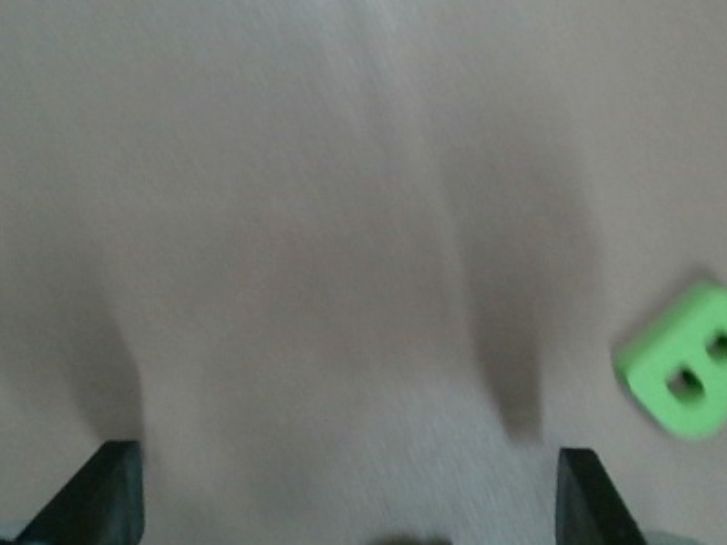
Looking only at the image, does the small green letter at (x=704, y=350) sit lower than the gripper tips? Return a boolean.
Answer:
False.
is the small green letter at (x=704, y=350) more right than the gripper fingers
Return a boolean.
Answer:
true
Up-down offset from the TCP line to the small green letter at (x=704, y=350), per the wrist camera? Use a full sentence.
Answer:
In the wrist view, the vertical jog that puts the tool tip in line with the small green letter at (x=704, y=350) is 3.1 cm up.
